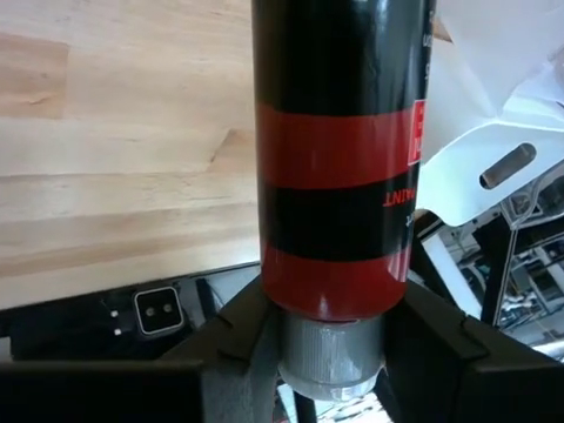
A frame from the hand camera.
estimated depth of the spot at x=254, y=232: 40.3 centimeters
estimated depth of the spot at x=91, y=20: 15.5 centimeters
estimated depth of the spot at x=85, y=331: 37.6 centimeters
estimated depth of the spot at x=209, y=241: 37.9 centimeters
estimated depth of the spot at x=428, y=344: 7.0 centimeters
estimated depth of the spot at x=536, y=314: 404.8 centimeters
